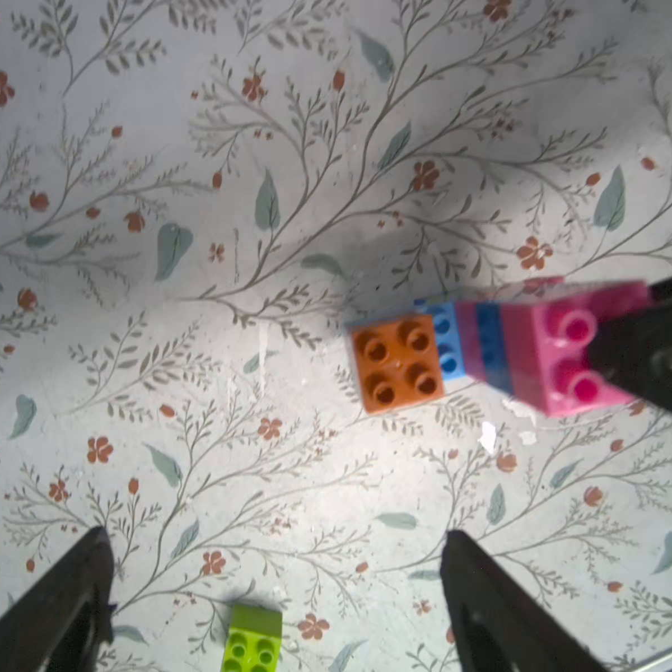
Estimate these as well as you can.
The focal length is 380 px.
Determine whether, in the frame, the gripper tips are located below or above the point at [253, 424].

Below.

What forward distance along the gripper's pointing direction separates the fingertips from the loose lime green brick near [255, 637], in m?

0.059 metres.

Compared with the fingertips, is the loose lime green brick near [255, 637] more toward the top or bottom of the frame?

Bottom.

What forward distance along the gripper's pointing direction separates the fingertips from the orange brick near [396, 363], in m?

0.063 metres.

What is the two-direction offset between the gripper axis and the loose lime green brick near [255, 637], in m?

0.020 metres to the left, then 0.156 metres down.

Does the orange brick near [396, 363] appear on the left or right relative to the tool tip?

Right.

